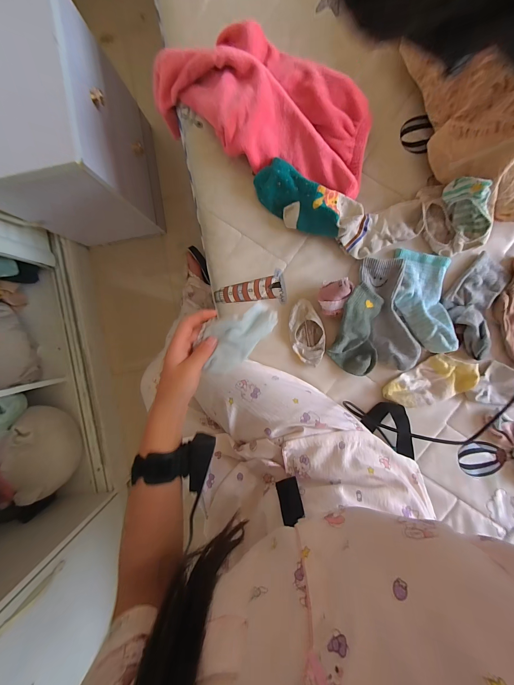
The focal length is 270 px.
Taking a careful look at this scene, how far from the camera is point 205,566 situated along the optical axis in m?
0.277

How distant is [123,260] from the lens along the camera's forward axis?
1114mm

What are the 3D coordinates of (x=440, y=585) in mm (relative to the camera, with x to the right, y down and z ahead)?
(116, 154, 171)

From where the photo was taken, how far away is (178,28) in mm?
527

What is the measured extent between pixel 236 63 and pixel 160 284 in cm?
97.1

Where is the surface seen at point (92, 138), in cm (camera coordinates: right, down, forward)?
(-36.6, -45.4, 60.2)

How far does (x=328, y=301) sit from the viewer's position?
1.595 feet

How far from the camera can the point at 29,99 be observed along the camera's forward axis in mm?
603

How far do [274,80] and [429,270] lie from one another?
43.1 cm

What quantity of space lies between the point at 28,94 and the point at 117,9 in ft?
2.431

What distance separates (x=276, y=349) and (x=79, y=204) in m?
0.795

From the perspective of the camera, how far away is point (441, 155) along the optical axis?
0.453 metres

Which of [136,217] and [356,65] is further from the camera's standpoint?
[136,217]

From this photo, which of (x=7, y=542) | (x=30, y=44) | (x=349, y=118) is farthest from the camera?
(x=7, y=542)

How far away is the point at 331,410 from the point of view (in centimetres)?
45.9

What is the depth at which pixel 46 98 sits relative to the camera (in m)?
0.616

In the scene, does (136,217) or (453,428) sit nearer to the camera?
(453,428)

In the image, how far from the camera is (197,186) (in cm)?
53.7

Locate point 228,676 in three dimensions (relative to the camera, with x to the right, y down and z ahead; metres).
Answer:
(-0.019, 0.228, 0.184)

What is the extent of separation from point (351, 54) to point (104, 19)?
108.7 cm

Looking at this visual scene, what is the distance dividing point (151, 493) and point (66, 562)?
0.652 meters

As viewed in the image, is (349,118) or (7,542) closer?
(349,118)

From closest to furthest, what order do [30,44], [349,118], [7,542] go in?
1. [349,118]
2. [30,44]
3. [7,542]
